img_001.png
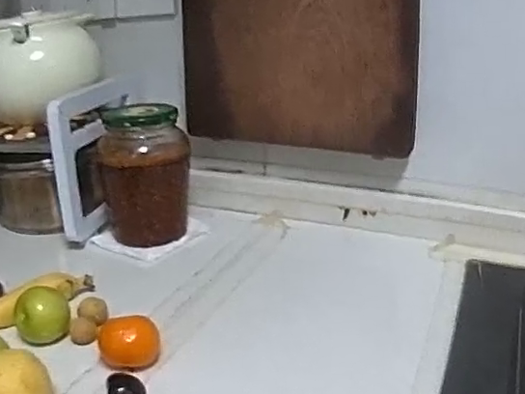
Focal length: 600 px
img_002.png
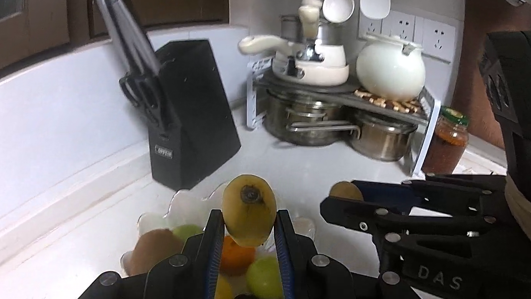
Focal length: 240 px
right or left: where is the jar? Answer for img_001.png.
left

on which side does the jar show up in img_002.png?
right

